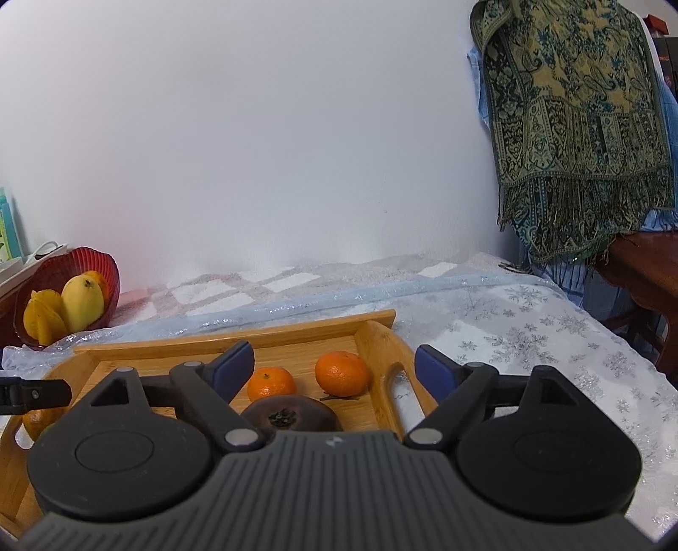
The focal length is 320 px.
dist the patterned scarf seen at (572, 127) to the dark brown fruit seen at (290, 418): 0.621 m
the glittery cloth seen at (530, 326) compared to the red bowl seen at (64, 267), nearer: the glittery cloth
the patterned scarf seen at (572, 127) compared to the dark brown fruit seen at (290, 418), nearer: the dark brown fruit
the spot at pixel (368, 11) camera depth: 0.430 m
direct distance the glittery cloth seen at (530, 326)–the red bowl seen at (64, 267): 0.721 m
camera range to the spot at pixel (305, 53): 0.458 m
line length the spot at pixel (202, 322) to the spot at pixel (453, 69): 0.600 m
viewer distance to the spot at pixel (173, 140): 0.496 m
